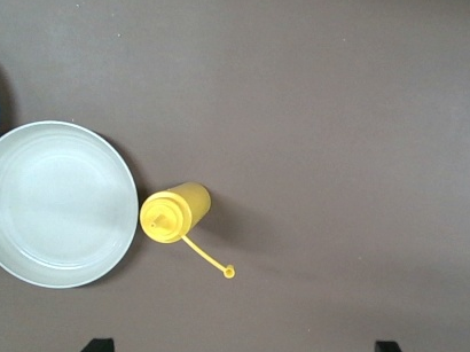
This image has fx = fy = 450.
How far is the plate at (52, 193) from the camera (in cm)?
53.7
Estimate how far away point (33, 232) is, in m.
0.537
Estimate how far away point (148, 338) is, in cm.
55.9
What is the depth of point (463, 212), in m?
0.539
